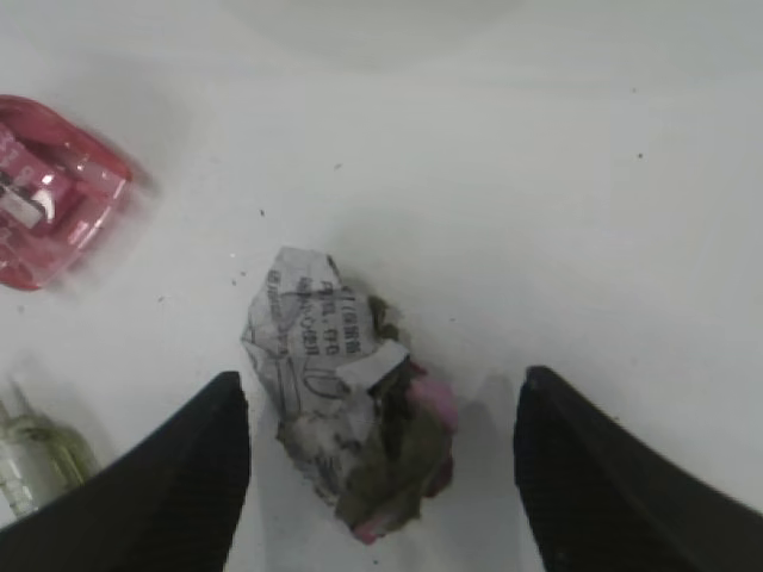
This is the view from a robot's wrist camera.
**Question:** Should the hand be moved left or right to match up with the pink sharpener @ (48, 192)?
**Answer:** Left

**Question:** Given the gripper's current pointing direction, how far ahead of the fingertips is the pink sharpener @ (48, 192) (cm)?
**Answer:** 2.5 centimetres

**Question:** Up or down relative to the camera picture to get the arm pointing at the pink sharpener @ (48, 192)?
**Answer:** Up

